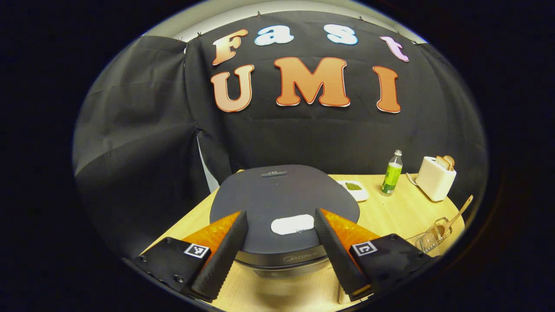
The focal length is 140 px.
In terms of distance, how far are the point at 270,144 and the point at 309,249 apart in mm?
690

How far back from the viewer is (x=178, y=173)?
29.02 inches

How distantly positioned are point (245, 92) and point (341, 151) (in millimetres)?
636

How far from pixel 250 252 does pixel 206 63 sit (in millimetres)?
1134

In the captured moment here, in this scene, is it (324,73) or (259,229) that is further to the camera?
(324,73)

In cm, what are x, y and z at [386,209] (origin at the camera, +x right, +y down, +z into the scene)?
(40.1, 21.8, 35.4)

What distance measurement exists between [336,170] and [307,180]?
53.3cm

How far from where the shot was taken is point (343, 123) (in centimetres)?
61.4

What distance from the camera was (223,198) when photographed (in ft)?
0.699

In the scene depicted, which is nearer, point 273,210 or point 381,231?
point 273,210

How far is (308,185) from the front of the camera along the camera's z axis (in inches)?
9.39

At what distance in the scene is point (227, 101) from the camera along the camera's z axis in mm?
751

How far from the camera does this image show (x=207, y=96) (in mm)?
797

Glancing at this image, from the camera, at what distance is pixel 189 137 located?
828 mm

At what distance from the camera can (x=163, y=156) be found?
0.620 m

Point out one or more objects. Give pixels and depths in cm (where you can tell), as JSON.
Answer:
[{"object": "rice cooker", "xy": [284, 207], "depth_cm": 18.3}, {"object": "wooden spoon", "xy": [441, 231]}, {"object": "wire chopstick holder", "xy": [427, 240]}, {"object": "pale button", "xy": [292, 224], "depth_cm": 14.9}, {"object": "table", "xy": [399, 212]}]

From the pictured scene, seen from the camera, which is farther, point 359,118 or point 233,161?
point 233,161

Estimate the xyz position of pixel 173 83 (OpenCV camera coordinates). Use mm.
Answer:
(-727, -583, 631)
